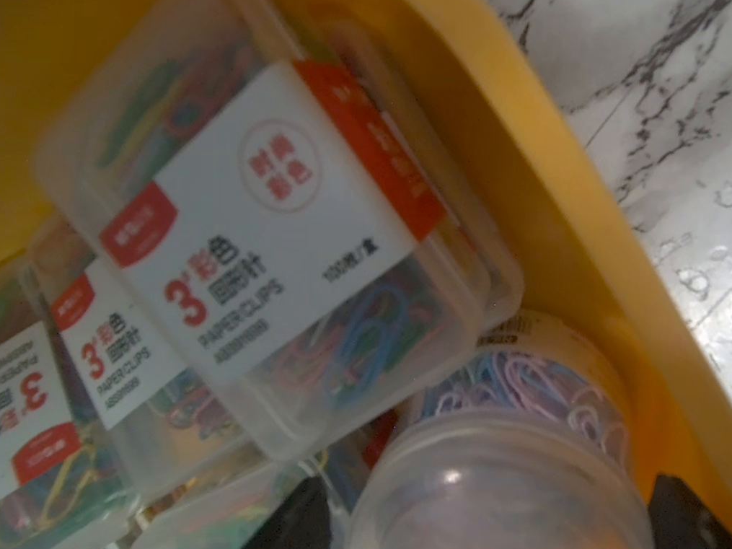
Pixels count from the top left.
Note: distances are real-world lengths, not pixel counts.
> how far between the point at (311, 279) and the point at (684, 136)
3 inches
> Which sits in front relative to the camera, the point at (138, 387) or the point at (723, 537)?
the point at (723, 537)
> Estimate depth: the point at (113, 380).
5 inches
